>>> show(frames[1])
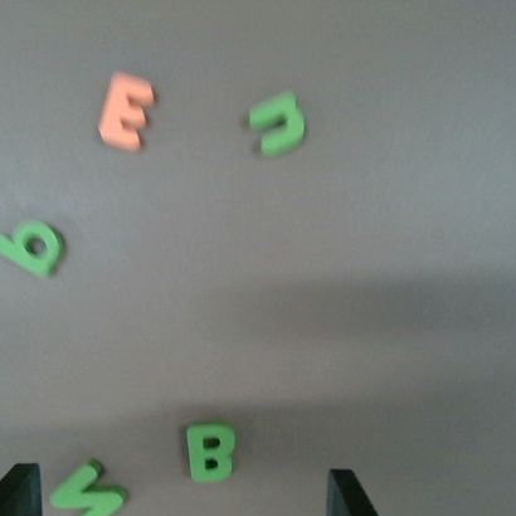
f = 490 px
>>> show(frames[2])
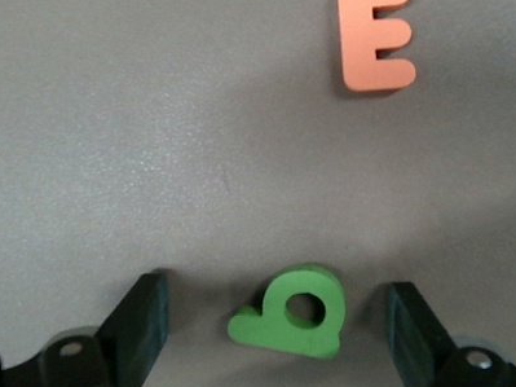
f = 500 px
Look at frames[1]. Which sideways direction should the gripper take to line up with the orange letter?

Left

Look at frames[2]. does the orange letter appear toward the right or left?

Right

